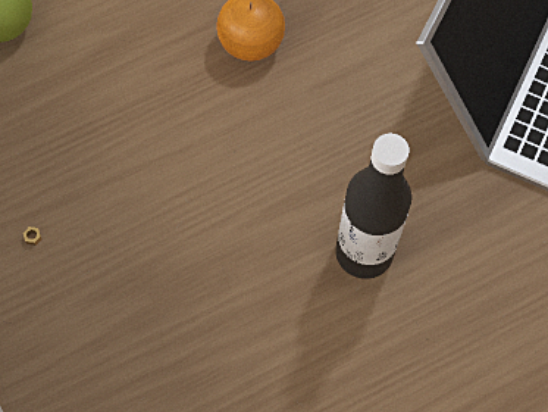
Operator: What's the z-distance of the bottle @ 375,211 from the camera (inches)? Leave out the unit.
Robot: 38.7
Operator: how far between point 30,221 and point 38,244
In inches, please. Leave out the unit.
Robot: 1.1
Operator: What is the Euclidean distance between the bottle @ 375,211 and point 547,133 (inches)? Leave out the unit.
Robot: 11.6
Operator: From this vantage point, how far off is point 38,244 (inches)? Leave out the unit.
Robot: 44.4
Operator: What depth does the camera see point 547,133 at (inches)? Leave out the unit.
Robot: 46.4
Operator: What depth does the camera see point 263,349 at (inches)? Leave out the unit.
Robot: 42.9
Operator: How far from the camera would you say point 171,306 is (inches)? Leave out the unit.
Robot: 43.5
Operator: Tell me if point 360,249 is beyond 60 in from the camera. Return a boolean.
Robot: False
